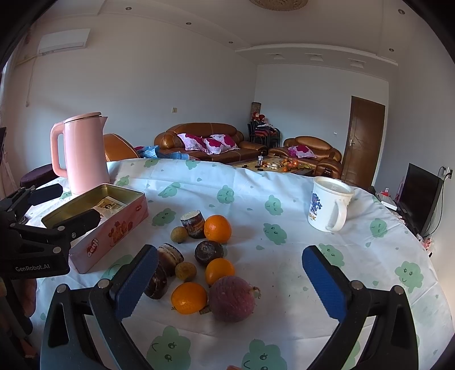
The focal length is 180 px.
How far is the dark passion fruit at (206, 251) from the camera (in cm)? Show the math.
Actual size ≈ 4.1 cm
Edge pixels: (195, 258), (221, 244)
Size in the image = √((221 - 195)² + (258 - 244)²) = 30 px
Distance from the camera = focal length × actual size / size in the image = 180 × 4.1 / 30 = 24.6 cm
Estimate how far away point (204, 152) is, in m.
2.449
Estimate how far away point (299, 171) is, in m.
2.029
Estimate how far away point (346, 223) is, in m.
0.340
